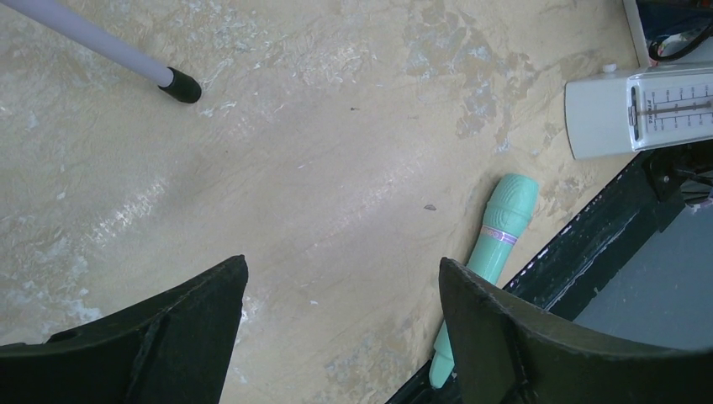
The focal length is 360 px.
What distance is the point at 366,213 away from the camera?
341 mm

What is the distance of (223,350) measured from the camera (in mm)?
120

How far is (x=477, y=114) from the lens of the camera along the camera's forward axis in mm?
376

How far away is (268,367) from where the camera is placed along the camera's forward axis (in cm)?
32.2

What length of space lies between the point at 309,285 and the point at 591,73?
1.359ft

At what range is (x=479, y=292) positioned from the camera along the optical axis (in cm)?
10.2

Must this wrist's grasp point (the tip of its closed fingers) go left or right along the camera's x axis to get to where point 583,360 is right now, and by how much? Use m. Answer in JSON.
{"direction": "right", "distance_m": 0.041}

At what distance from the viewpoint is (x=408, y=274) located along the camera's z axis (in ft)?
1.206

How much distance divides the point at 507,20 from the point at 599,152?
0.584 feet

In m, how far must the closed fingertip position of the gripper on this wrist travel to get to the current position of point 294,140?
0.184

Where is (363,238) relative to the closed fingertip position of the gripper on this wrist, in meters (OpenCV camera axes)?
(0.009, 0.007, 0.195)

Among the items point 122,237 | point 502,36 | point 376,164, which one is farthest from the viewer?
point 502,36

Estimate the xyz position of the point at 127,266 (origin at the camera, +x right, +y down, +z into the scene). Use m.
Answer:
(-0.177, 0.046, 0.270)

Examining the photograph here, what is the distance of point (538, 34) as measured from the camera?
0.395m

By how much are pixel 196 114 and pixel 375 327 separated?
9.93 inches

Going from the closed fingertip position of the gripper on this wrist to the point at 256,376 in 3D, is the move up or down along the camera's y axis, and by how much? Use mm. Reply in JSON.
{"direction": "down", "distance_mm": 128}

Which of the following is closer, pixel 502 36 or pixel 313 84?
pixel 313 84

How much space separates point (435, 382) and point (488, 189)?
211 mm

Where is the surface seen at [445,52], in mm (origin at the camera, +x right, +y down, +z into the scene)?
(81, -149, 352)

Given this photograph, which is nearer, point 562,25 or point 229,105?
point 229,105

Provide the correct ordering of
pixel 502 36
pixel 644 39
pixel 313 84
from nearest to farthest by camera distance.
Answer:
pixel 313 84 → pixel 502 36 → pixel 644 39

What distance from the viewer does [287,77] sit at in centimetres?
29.9

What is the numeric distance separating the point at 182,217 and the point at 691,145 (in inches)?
24.34

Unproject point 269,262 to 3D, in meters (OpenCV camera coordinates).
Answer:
(-0.080, 0.049, 0.312)

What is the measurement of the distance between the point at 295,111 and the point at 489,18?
0.228 metres

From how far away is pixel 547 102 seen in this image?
1.352 feet

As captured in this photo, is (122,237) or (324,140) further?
(324,140)
